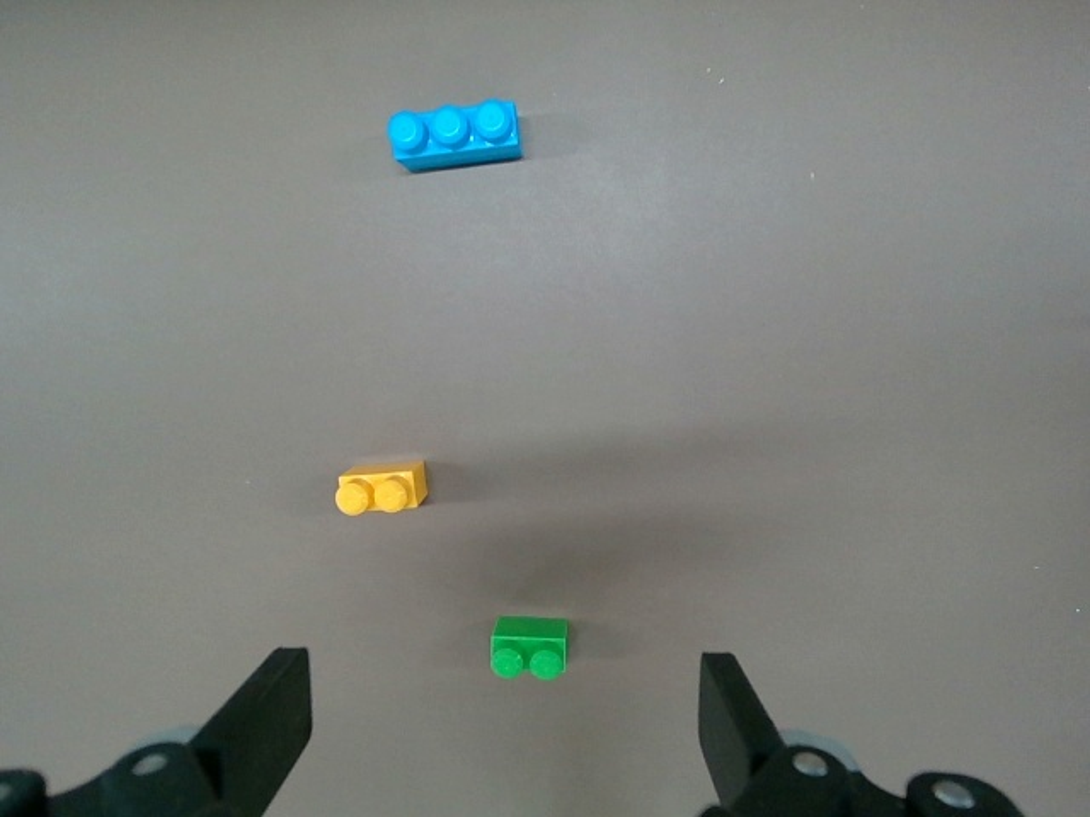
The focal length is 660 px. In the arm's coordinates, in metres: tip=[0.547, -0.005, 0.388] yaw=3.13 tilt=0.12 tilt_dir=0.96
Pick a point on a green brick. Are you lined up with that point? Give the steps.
Green brick: at (532, 645)
Going straight down, the gripper lands at: (569, 402)
Gap right in the picture: about -0.032 m
Gap up in the picture: about -0.196 m
Picture right, in the arm's axes = (cos(yaw), sin(yaw)) = (cos(3.13), sin(3.13)) = (-1.000, 0.012)
Picture up, in the arm's axes = (-sin(yaw), cos(yaw)) = (-0.012, -1.000)
Move = gap right * picture right + gap up * picture up = -0.032 * (-1.000, 0.012) + (-0.196) * (-0.012, -1.000) = (0.034, 0.196) m
Goal = tip + move = (0.547, -0.005) + (0.034, 0.196) = (0.581, 0.191) m
Distance to move = sqrt(0.034^2 + 0.196^2) = 0.199 m
Lined up (within 0.02 m)? 0.199 >= 0.02, so no
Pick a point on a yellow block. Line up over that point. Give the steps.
Yellow block: at (392, 489)
Going straight down, the gripper lands at: (569, 402)
Gap right in the picture: about -0.138 m
Gap up in the picture: about -0.059 m
Picture right, in the arm's axes = (cos(yaw), sin(yaw)) = (cos(3.13), sin(3.13)) = (-1.000, 0.012)
Picture up, in the arm's axes = (-sin(yaw), cos(yaw)) = (-0.012, -1.000)
Move = gap right * picture right + gap up * picture up = -0.138 * (-1.000, 0.012) + (-0.059) * (-0.012, -1.000) = (0.139, 0.057) m
Goal = tip + move = (0.547, -0.005) + (0.139, 0.057) = (0.686, 0.052) m
Distance to move = sqrt(0.139^2 + 0.057^2) = 0.150 m
Lined up before moving (within 0.02 m)? 0.150 >= 0.02, so no
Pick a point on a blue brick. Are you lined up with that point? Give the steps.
Blue brick: at (448, 137)
Going straight down, the gripper lands at: (569, 402)
Gap right in the picture: about -0.082 m
Gap up in the picture: about 0.204 m
Picture right, in the arm's axes = (cos(yaw), sin(yaw)) = (cos(3.13), sin(3.13)) = (-1.000, 0.012)
Picture up, in the arm's axes = (-sin(yaw), cos(yaw)) = (-0.012, -1.000)
Move = gap right * picture right + gap up * picture up = -0.082 * (-1.000, 0.012) + 0.204 * (-0.012, -1.000) = (0.080, -0.205) m
Goal = tip + move = (0.547, -0.005) + (0.080, -0.205) = (0.627, -0.210) m
Distance to move = sqrt(0.080^2 + (-0.205)^2) = 0.220 m
Lined up (within 0.02 m)? 0.220 >= 0.02, so no
